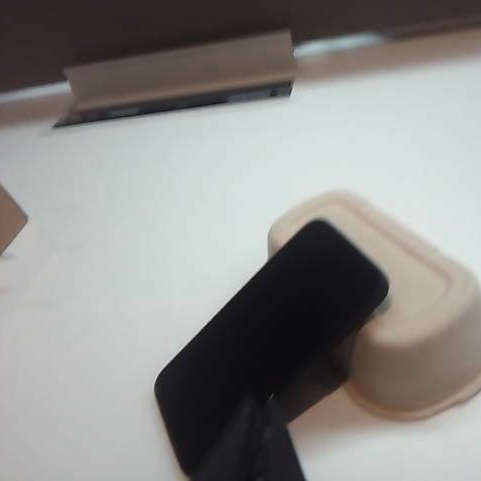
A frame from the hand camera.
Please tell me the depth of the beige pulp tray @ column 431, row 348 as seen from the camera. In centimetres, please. ~25.1 centimetres
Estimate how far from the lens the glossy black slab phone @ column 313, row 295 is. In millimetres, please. ~273 millimetres
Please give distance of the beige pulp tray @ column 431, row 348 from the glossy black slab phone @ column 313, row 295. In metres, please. ~0.073 metres
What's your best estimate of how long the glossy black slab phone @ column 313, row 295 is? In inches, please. ~6.3 inches
